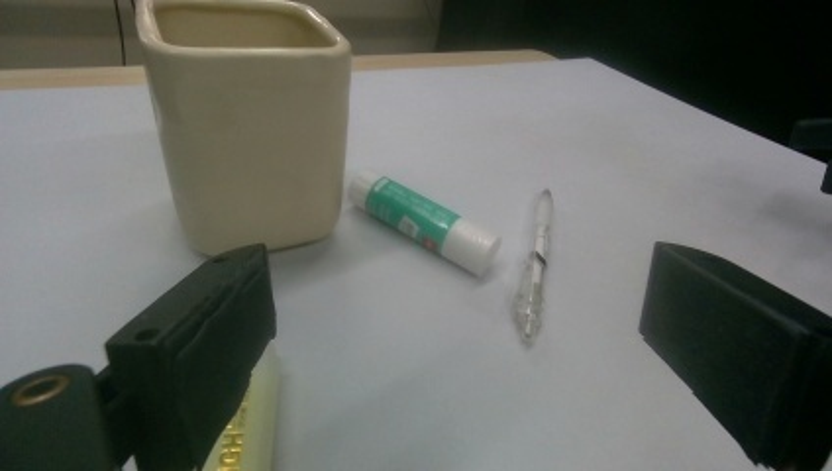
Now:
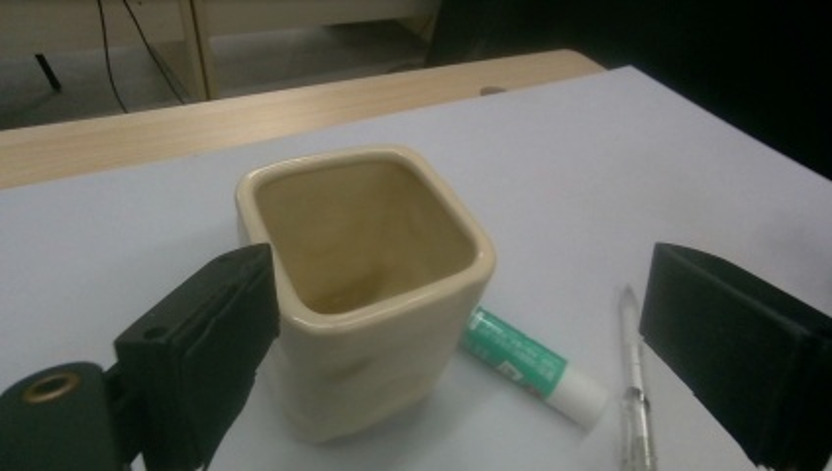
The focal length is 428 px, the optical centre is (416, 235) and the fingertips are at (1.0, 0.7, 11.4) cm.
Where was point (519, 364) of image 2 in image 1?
[415, 216]
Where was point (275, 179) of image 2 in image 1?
[173, 7]
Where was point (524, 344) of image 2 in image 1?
[422, 201]
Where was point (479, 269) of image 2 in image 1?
[331, 50]
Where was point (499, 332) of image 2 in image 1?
[400, 193]
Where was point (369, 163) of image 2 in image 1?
[269, 14]
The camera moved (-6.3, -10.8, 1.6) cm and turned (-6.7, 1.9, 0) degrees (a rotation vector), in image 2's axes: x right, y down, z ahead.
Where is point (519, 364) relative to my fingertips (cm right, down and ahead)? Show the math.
Same point in image 1: (415, 216)
Lens distortion: small
Corrected for the turn = (415, 216) rotated by (6.7, -1.9, 0) degrees = (401, 165)
Shift in y = 165 − 364 = -199 px
Pixels from centre = 165 − 235 = -70 px
Depth = (focal length × move down − pixels from centre × move ahead) ÷ shift = (428 × (-10.8) − (-70) × 1.6) ÷ (-199) = (-4622.4 − (-112)) ÷ (-199) = -4510.4 ÷ (-199) = 22.7 cm
Right of the camera = (x − centre x) × depth ÷ focal length = (519 − 416) × 22.7 ÷ 428 = 5.5 cm
Down from the camera = (y − centre y) × depth ÷ focal length = (364 − 235) × 22.7 ÷ 428 = 6.8 cm
From the fingertips = (right, down, depth) − fingertips = (5.5, 6.8, 22.7) − (1.0, 0.7, 11.4) = (4.5, 6.1, 11.3) cm
Between the fingers? no
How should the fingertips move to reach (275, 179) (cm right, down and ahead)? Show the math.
Same point in image 1: (173, 7)
Lens distortion: small
Corrected for the turn = (173, 7) rotated by (6.7, -1.9, 0) degrees = (135, -68)
Shift in y = -68 − 179 = -247 px
Pixels from centre = -68 − 235 = -303 px
Depth = (focal length × move down − pixels from centre × move ahead) ÷ shift = (428 × (-10.8) − (-303) × 1.6) ÷ (-247) = (-4622.4 − (-484.8)) ÷ (-247) = -4137.6 ÷ (-247) = 16.8 cm
Right of the camera = (x − centre x) × depth ÷ focal length = (275 − 416) × 16.8 ÷ 428 = -5.5 cm
Down from the camera = (y − centre y) × depth ÷ focal length = (179 − 235) × 16.8 ÷ 428 = -2.2 cm
From the fingertips = (right, down, depth) − fingertips = (-5.5, -2.2, 16.8) − (1.0, 0.7, 11.4) = (-6.5, -2.9, 5.4) cm
Between the fingers? no
